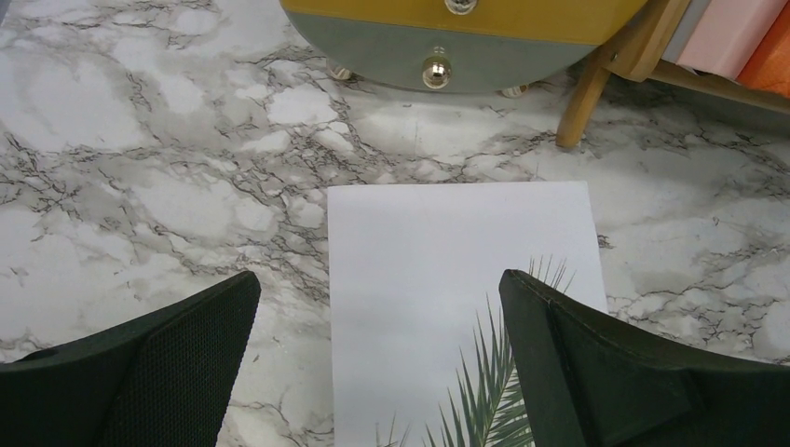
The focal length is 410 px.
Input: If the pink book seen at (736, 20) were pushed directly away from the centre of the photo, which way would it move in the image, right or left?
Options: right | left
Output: right
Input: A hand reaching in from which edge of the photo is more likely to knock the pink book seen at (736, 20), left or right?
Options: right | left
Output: right
